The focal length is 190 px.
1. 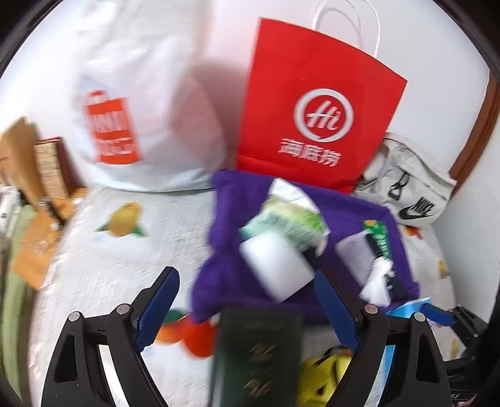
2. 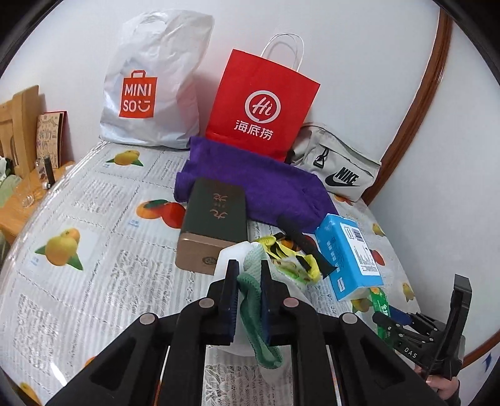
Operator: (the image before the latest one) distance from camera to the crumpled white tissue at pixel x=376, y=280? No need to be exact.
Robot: 232mm.
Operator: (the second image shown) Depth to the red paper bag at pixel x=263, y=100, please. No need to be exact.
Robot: 388mm.
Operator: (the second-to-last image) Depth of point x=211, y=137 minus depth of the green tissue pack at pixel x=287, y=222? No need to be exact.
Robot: 47mm.
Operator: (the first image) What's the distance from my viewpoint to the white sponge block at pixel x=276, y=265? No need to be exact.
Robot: 202mm.
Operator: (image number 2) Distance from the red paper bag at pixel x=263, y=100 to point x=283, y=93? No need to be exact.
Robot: 51mm.
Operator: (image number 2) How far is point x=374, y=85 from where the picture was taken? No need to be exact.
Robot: 448mm.
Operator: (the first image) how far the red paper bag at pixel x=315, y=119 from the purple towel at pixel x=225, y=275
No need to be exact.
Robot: 234mm.
